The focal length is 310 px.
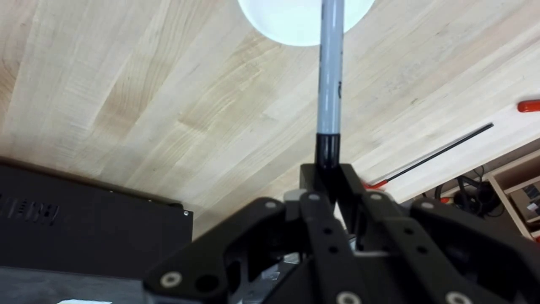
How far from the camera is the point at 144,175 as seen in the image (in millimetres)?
504

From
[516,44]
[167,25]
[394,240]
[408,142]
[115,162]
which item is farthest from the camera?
[408,142]

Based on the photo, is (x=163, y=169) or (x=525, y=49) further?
(x=163, y=169)

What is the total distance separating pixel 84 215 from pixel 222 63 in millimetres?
315

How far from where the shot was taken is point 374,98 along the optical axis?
1.372 feet

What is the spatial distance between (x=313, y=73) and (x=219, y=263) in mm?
319

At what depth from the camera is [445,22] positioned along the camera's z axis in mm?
335

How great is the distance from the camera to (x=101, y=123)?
403mm

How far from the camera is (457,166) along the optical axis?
587 mm

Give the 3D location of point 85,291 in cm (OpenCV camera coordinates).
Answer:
(-28.0, 20.8, 46.6)

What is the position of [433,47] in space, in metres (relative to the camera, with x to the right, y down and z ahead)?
(0.188, -0.123, 0.360)

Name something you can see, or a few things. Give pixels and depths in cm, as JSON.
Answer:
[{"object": "large black box", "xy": [93, 223], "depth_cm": 46.3}]

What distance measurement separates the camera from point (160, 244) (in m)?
0.518

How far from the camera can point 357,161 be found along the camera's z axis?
0.540 m

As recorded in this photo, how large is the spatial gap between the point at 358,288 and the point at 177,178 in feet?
1.595

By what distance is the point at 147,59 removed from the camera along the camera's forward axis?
13.19 inches

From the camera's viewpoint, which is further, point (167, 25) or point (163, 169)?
point (163, 169)

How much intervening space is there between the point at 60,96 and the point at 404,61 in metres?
0.409
